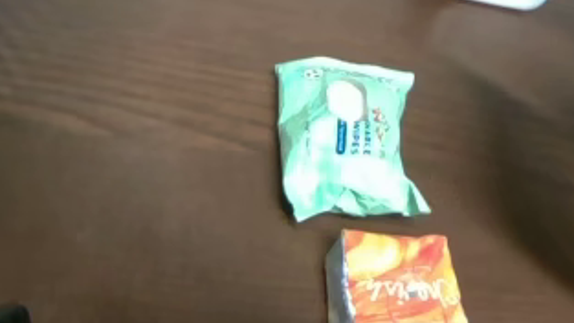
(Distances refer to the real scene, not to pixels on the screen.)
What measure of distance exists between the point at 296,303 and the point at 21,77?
190 millimetres

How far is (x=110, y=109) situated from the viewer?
1.053 ft

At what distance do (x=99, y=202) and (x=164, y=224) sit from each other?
3.1 cm

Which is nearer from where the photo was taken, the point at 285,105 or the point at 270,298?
the point at 270,298

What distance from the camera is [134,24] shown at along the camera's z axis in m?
0.374

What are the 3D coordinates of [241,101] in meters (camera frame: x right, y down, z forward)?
(-0.026, -0.035, 0.347)

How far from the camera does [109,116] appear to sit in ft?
1.042

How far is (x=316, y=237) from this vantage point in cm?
29.2

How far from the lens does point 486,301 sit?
0.939 feet

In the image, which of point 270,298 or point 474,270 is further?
point 474,270

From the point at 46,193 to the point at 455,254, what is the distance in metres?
0.200

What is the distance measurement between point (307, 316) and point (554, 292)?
132 millimetres

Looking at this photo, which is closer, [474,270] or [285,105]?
[474,270]

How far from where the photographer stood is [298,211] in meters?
0.290

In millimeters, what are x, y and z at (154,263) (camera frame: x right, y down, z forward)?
(-57, 44, 265)

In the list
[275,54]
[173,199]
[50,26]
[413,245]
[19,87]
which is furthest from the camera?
[275,54]

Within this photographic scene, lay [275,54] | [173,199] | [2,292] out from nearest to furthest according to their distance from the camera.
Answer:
[2,292], [173,199], [275,54]

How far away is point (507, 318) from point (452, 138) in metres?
0.120

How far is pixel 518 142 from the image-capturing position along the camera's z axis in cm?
37.7

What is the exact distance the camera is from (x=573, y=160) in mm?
375

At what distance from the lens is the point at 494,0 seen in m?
0.484

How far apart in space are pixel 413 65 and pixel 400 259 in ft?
0.623

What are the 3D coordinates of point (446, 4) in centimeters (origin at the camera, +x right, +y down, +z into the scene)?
(13.1, -12.9, 47.8)
